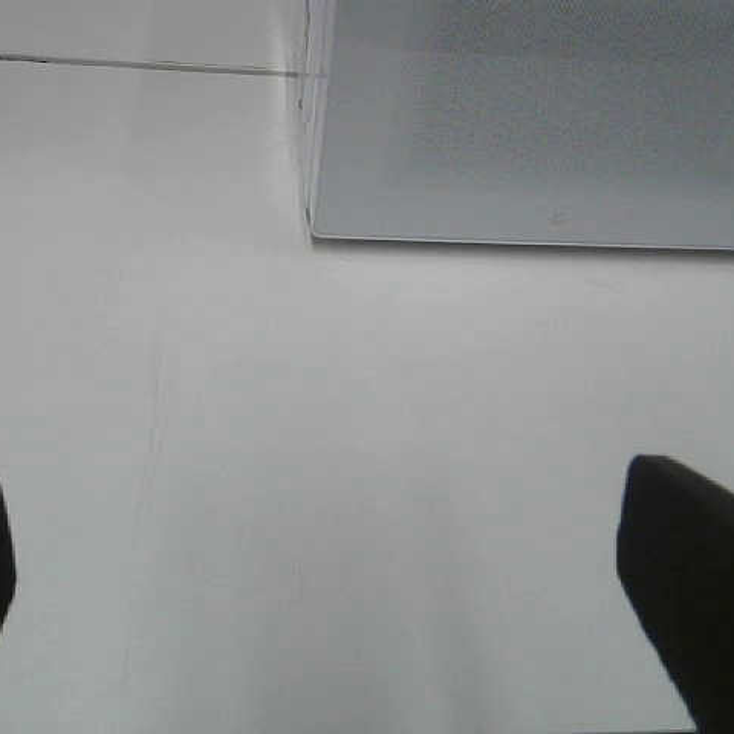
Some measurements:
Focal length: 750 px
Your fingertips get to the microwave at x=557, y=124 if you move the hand fifteen centimetres right, three centimetres up and thirty-nine centimetres forward.
